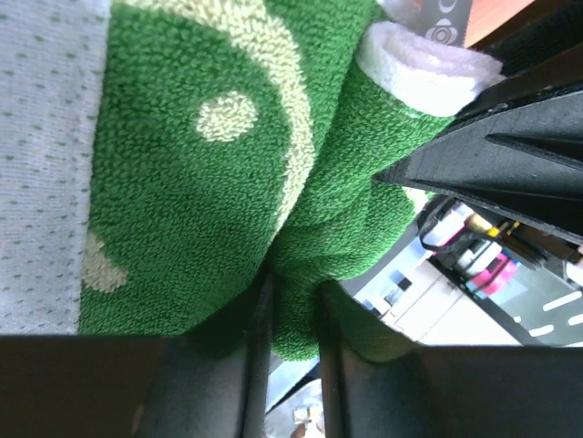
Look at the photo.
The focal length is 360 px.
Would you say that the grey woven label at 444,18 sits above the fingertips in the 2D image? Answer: Yes.
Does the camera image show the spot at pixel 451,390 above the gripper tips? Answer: No.
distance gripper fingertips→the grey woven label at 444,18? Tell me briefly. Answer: Approximately 10.1 cm.
